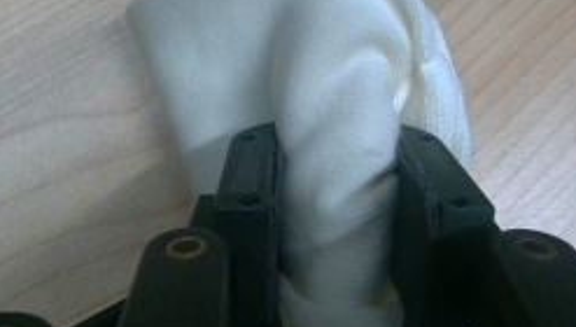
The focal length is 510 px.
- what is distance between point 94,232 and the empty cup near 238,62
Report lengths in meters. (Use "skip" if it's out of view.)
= skip
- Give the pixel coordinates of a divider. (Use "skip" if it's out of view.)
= skip
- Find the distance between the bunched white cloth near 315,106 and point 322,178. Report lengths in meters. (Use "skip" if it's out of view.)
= 0.013
